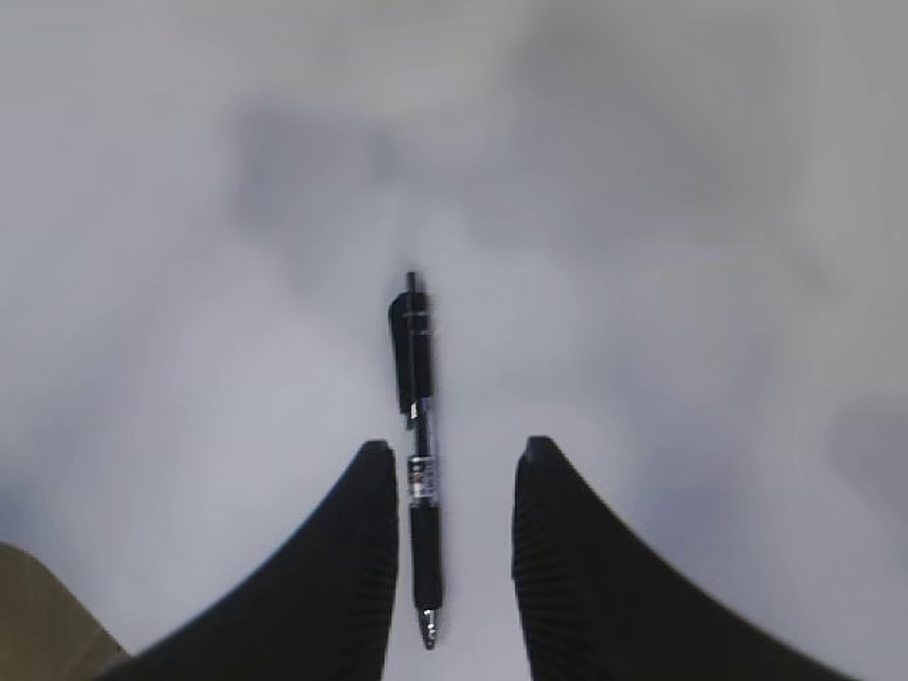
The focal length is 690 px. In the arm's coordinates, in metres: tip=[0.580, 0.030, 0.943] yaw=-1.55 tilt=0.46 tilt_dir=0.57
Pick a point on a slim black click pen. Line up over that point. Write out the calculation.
Slim black click pen: at (414, 470)
Where the gripper would land: (540, 361)
Offset right in the image ≈ -0.047 m
Offset up in the image ≈ -0.042 m
Image right, in the arm's axes = (cos(yaw), sin(yaw)) = (cos(-1.55), sin(-1.55)) = (0.021, -1.000)
Image up, in the arm's axes = (-sin(yaw), cos(yaw)) = (1.000, 0.021)
Move = offset right × image right + offset up × image up = -0.047 × (0.021, -1.000) + (-0.042) × (1.000, 0.021) = (-0.043, 0.046) m
Goal = tip + move = (0.580, 0.030) + (-0.043, 0.046) = (0.537, 0.076) m
Distance to move = √((-0.043)² + 0.046²) = 0.063 m
Already lined up (within 0.02 m)? 0.063 ≥ 0.02, so no
